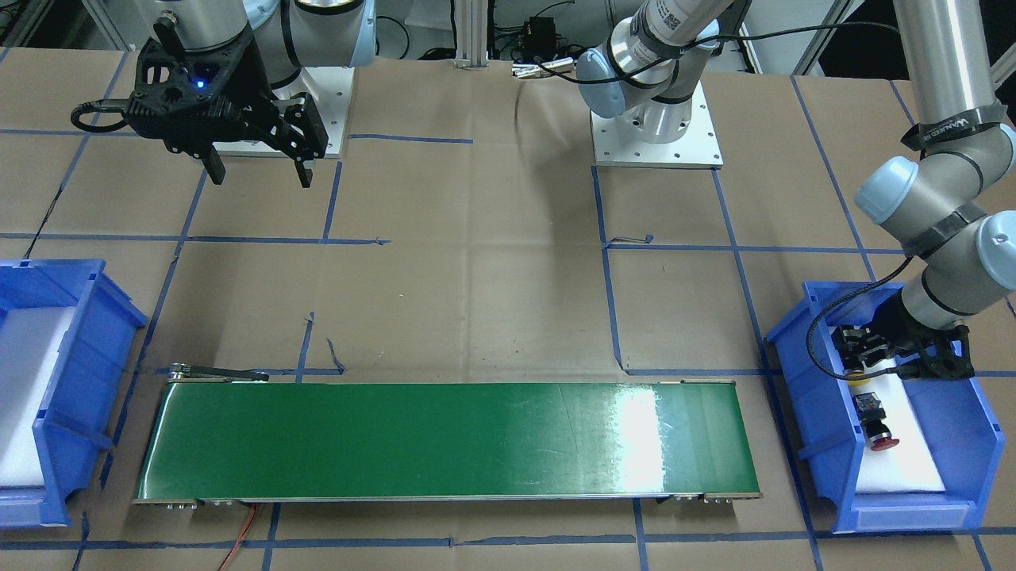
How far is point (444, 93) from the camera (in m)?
1.155
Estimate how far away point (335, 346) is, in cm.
86.7
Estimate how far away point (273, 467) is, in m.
0.705
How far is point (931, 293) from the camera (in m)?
0.656
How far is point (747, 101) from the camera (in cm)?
119.8
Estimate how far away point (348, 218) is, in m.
0.990
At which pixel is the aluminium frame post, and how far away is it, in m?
(471, 16), 1.089 m
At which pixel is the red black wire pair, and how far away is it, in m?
(254, 509), 0.736 m
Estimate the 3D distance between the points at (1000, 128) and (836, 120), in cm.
55.1
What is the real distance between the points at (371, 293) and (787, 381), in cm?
67.5
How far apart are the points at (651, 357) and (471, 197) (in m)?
0.434
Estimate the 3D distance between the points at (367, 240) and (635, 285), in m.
0.470
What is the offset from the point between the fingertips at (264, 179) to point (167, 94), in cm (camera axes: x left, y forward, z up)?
-0.5, -17.6, 2.9
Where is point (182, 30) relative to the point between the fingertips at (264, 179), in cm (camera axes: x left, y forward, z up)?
-1.8, -17.7, 7.6
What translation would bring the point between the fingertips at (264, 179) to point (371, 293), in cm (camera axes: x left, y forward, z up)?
-3.4, 32.1, -12.4
